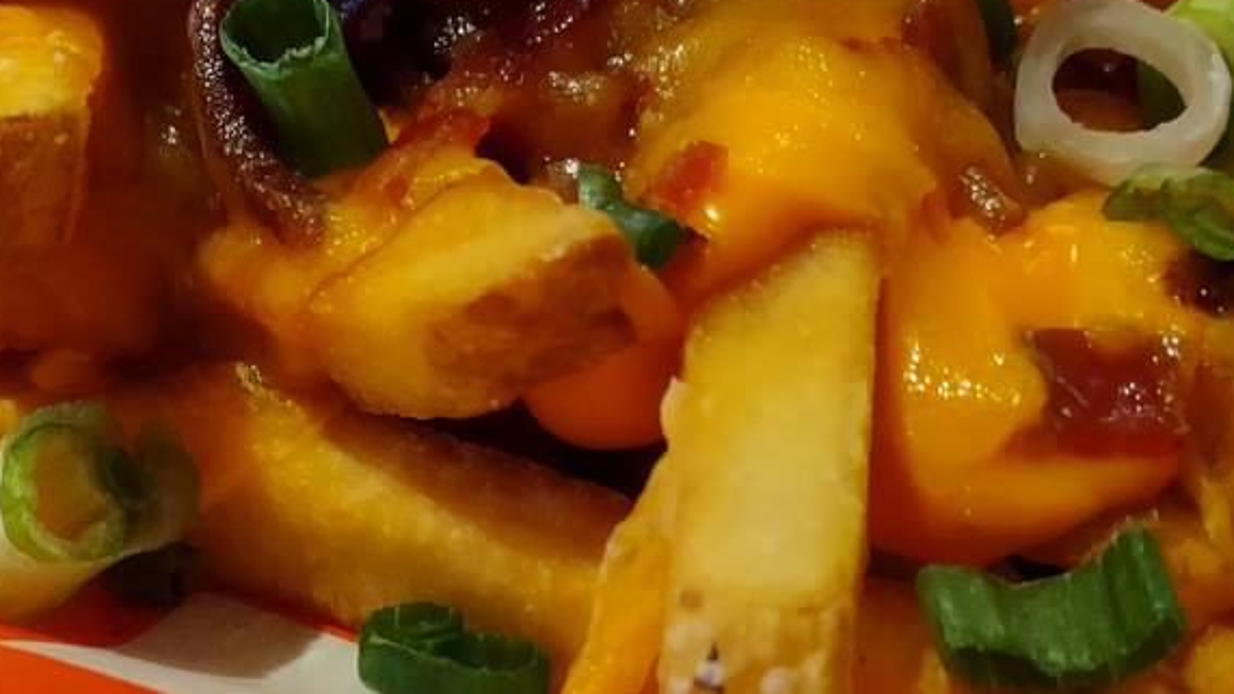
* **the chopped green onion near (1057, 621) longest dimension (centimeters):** 1.3
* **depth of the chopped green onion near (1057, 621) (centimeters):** 15.5
